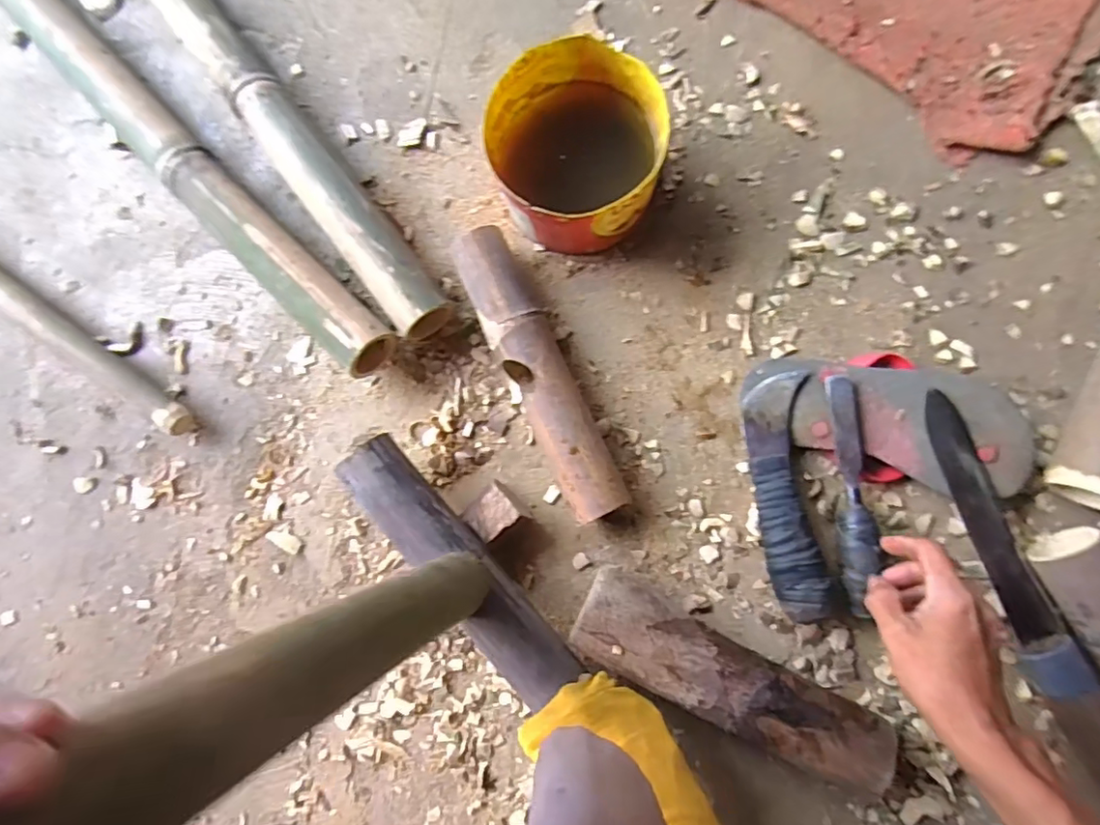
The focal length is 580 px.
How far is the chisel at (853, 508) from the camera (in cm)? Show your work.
Opposite edges: (843, 376), (868, 618)
Physical size: about 20.5 cm
Size in pixels = sqrt((868 - 843)^2 + (618 - 376)^2) = 243 px
Distance from the camera = focal length * physical size / size in pixels = 580 * 20.5 / 243 = 48.9 cm
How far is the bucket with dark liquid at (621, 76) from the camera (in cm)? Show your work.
Opposite edges: (576, 35), (576, 255)
Physical size: about 19.7 cm
Size in pixels = 255 - 35 = 220 px
Distance from the camera = focal length * physical size / size in pixels = 580 * 19.7 / 220 = 51.9 cm
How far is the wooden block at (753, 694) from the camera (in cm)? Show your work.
Opposite edges: (584, 600), (894, 776)
Physical size: about 29.4 cm
Size in pixels = sqrt((894 - 584)^2 + (776 - 600)^2) = 356 px
Distance from the camera = focal length * physical size / size in pixels = 580 * 29.4 / 356 = 47.9 cm
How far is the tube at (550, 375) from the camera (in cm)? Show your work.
Opposite edges: (474, 228), (602, 517)
Physical size: about 29.0 cm
Size in pixels = sqrt((602 - 474)^2 + (517 - 228)^2) = 316 px
Distance from the camera = focal length * physical size / size in pixels = 580 * 29.0 / 316 = 53.2 cm
